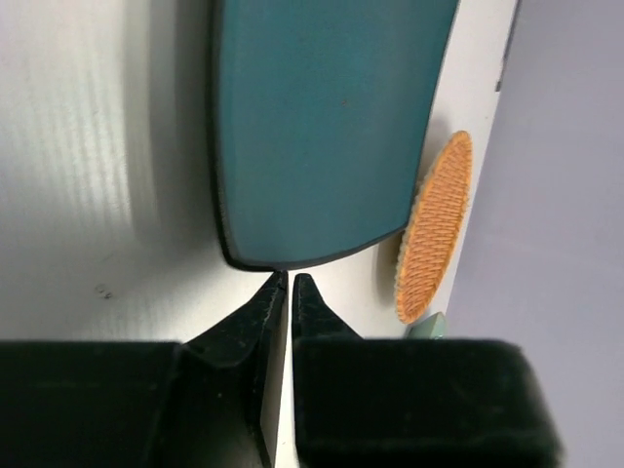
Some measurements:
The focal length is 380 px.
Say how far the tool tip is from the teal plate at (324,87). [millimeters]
80 mm

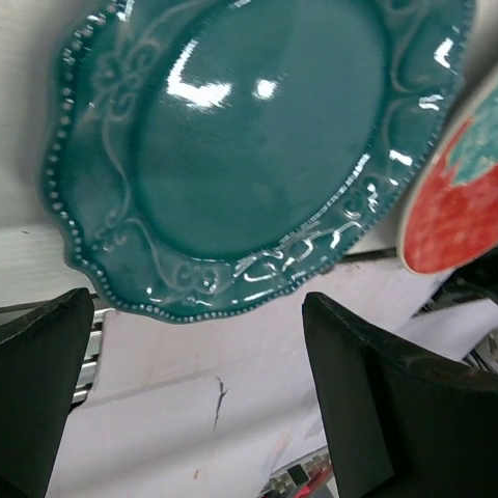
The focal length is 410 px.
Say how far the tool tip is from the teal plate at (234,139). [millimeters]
79 mm

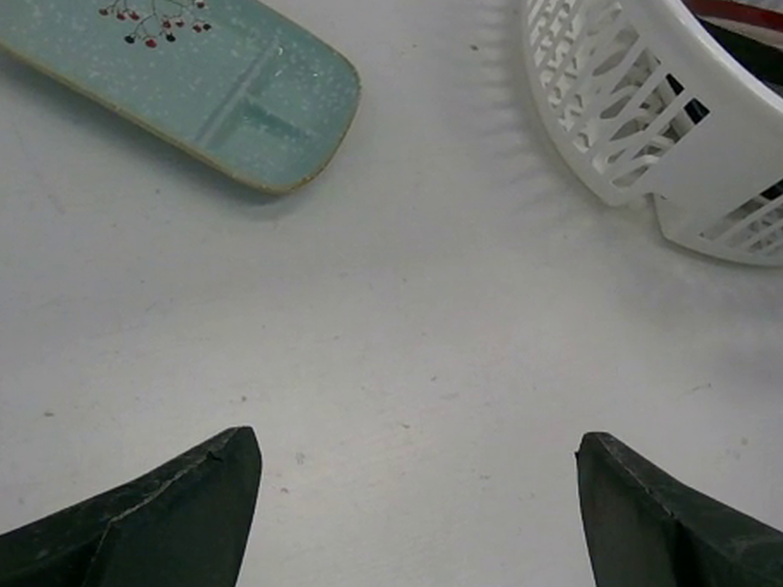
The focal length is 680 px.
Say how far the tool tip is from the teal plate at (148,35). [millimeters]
398 mm

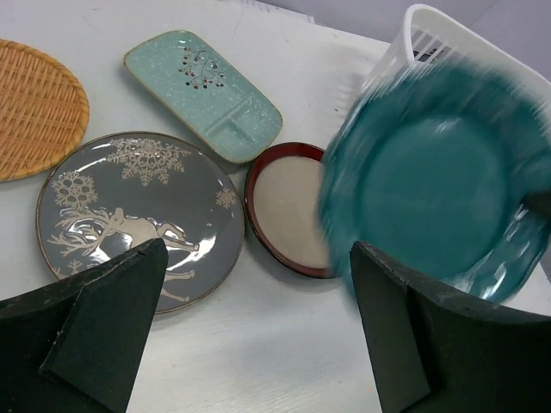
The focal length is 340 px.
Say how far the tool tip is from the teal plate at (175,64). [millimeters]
415 mm

